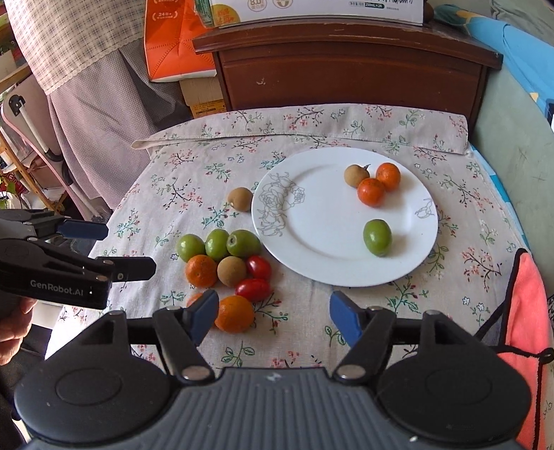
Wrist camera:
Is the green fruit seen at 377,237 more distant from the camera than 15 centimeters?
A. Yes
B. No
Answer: A.
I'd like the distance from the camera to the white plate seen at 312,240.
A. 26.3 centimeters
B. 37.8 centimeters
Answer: A.
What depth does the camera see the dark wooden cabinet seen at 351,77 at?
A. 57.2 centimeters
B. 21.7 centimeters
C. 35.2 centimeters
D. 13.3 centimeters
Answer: C.
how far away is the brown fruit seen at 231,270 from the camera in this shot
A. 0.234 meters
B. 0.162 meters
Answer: A.
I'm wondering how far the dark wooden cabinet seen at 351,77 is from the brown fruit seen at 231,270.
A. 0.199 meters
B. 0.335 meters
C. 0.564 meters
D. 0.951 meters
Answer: B.
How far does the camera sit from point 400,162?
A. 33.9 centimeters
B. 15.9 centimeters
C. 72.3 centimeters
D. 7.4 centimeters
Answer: A.
